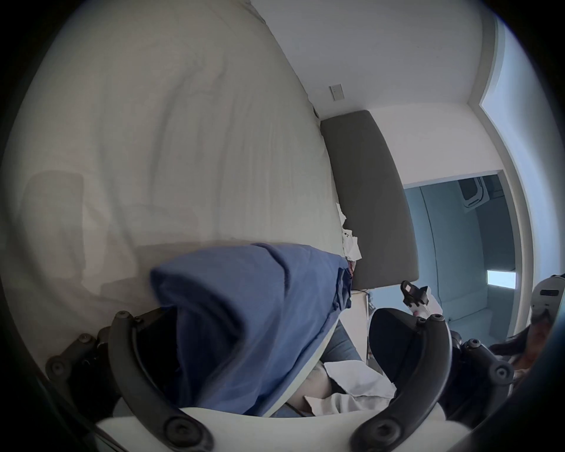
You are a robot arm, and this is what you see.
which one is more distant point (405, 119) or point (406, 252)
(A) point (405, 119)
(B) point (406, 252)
(A)
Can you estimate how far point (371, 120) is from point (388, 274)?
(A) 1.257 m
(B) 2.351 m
(A)
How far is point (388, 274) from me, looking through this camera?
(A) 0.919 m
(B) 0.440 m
(A)
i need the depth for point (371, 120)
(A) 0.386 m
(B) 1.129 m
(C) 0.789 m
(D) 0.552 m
(B)
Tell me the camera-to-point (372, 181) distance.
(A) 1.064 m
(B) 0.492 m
(A)
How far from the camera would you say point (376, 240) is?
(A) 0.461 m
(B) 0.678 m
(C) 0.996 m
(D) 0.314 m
(C)
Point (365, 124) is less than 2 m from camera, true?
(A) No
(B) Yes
(B)
